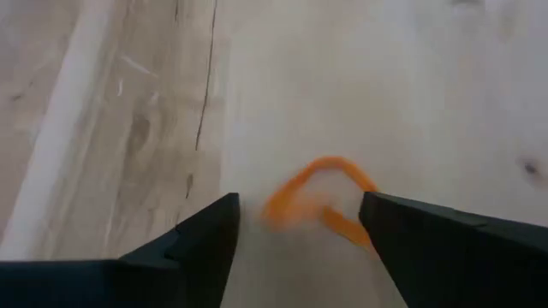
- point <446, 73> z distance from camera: 12.7 cm.
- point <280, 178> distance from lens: 11.4 cm.
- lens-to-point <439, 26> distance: 13.7 cm.
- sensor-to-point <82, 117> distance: 13.0 cm.
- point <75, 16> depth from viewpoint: 15.5 cm.
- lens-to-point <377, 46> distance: 13.5 cm.
